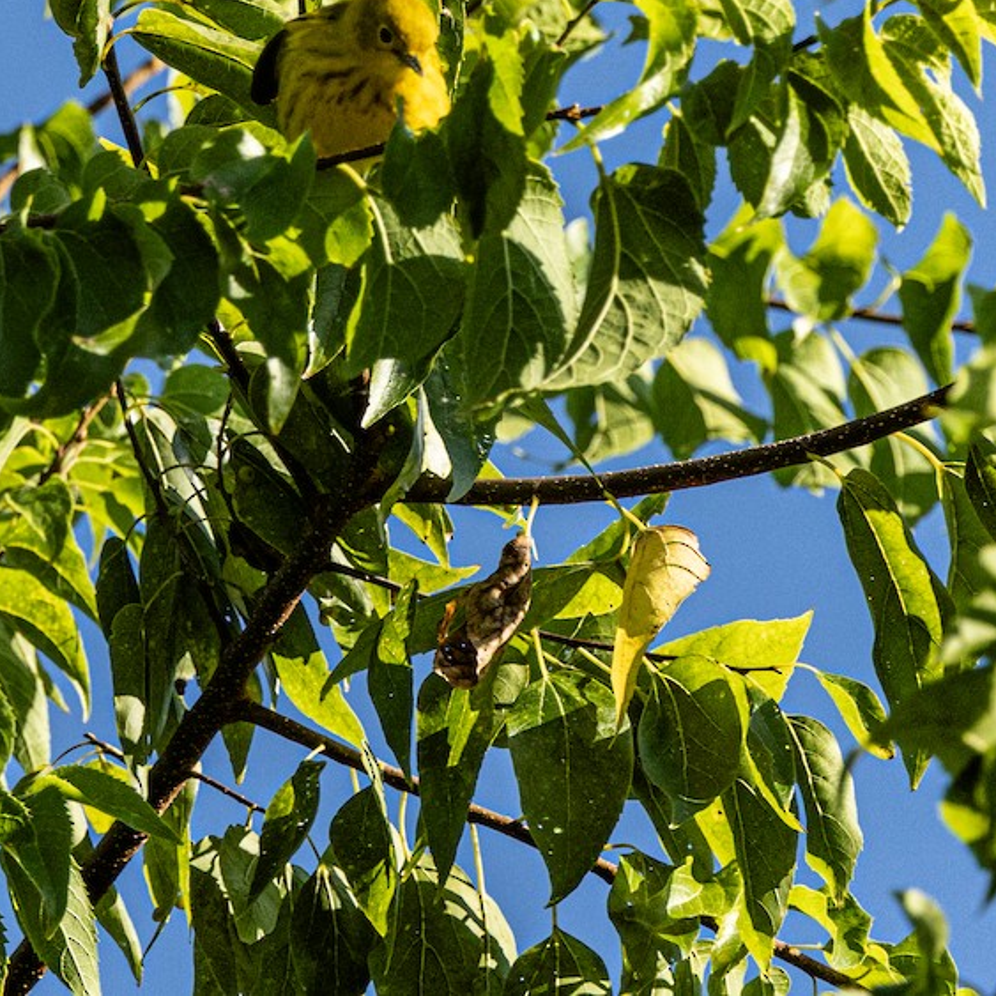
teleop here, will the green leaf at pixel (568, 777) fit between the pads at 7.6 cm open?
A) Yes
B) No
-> A)
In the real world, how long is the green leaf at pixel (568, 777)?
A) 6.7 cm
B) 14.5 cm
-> A)
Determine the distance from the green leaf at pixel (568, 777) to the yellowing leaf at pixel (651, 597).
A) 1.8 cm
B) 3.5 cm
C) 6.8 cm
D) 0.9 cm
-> C)
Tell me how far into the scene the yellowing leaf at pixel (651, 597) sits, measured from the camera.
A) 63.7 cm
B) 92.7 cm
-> B)
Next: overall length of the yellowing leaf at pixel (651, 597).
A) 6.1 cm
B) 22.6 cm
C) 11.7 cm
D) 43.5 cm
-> A)
